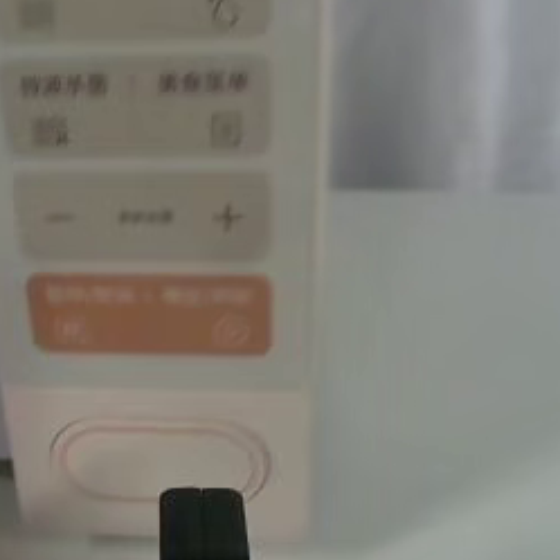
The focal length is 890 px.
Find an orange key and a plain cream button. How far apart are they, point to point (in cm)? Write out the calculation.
Orange key: pixel (147, 315), depth ≈ 21.5 cm
Plain cream button: pixel (163, 459), depth ≈ 23.5 cm
Difference across the image ≈ 4.1 cm
Depth difference = 23.5 - 21.5 = 2.0 cm
Distance = sqrt(difference across the image^2 + depth difference^2) = sqrt(4.1^2 + 2.0^2) = 4.6 cm
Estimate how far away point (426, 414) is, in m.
0.311
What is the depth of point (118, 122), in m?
0.194
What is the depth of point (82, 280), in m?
0.212
